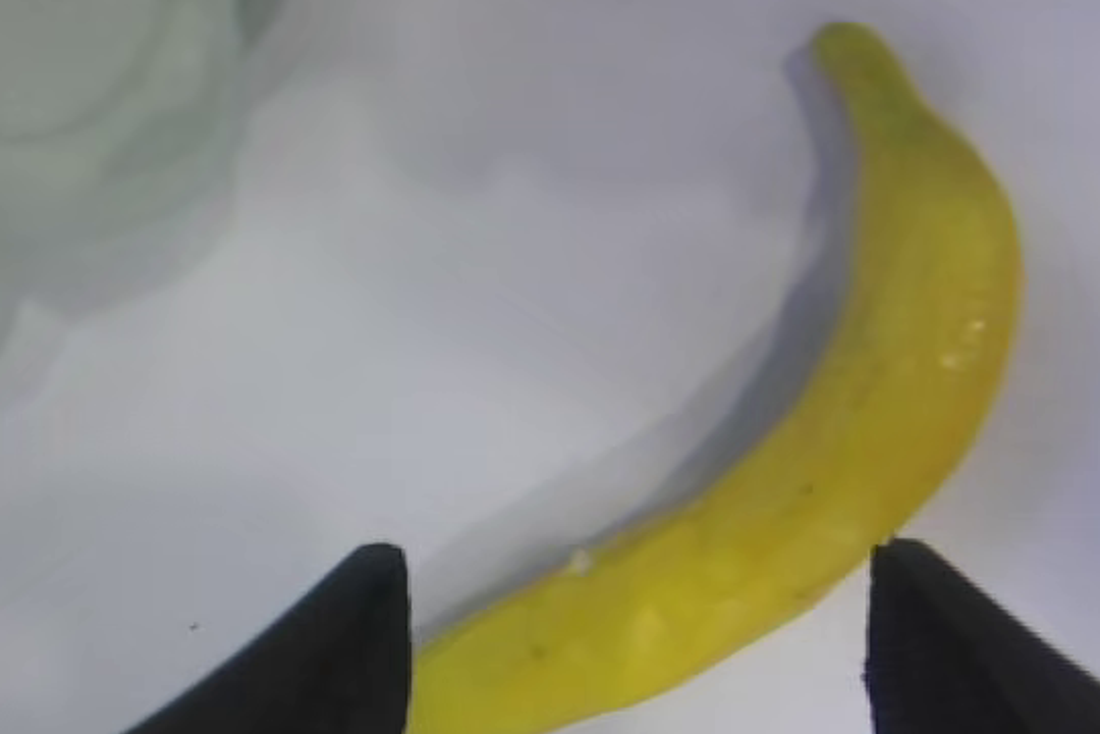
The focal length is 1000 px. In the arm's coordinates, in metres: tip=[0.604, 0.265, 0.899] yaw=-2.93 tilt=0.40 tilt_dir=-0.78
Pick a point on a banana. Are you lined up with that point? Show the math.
Banana: at (683, 590)
Spot straight below the gripper: (731, 478)
Gap right in the picture ≈ -0.009 m
Gap up in the picture ≈ -0.023 m
Picture right, in the arm's axes = (cos(yaw), sin(yaw)) = (cos(-2.93), sin(-2.93)) = (-0.978, -0.210)
Picture up, in the arm's axes = (-sin(yaw), cos(yaw)) = (0.210, -0.978)
Move = gap right × picture right + gap up × picture up = -0.009 × (-0.978, -0.210) + (-0.023) × (0.210, -0.978) = (0.004, 0.024) m
New position = tip + move = (0.604, 0.265) + (0.004, 0.024) = (0.608, 0.289) m
Length of the move = √(0.004² + 0.024²) = 0.024 m
Lined up (within 0.02 m)? 0.024 ≥ 0.02, so no
